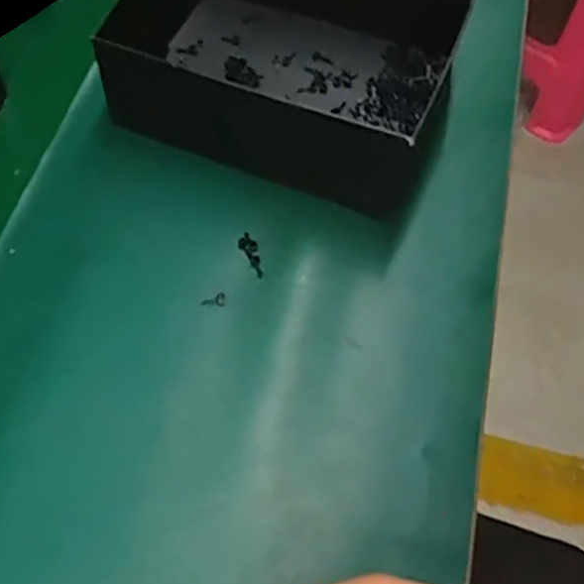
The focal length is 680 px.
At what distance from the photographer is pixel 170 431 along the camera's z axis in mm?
437

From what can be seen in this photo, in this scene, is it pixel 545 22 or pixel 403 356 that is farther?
pixel 545 22

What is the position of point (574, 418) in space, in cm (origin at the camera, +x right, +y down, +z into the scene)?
(51.5, 23.1, 129.9)

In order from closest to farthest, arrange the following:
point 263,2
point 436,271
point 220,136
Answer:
1. point 436,271
2. point 220,136
3. point 263,2

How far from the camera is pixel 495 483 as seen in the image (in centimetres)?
116.4

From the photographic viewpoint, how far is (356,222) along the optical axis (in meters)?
0.506

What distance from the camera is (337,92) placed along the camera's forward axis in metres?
0.562

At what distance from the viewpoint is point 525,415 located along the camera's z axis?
1332 mm

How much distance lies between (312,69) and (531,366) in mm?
935

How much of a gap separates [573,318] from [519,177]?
13.59 inches

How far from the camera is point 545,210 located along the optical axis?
1.448 meters

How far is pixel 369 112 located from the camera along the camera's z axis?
0.546 m

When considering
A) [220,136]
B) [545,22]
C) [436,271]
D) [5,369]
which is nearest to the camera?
[5,369]

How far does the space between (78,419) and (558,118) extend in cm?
140.7

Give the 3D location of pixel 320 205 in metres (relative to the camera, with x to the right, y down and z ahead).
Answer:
(0.021, -0.064, 0.510)

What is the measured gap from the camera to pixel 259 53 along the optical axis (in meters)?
0.581

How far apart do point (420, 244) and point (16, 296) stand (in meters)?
0.286

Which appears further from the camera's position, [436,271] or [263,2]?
[263,2]

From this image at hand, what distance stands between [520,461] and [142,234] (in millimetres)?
914

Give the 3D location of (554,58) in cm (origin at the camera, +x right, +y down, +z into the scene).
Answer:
(56.3, -50.3, 148.8)

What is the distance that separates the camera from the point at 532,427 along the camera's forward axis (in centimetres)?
132.8

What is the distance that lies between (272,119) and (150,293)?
0.536ft

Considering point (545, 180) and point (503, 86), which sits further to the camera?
point (545, 180)
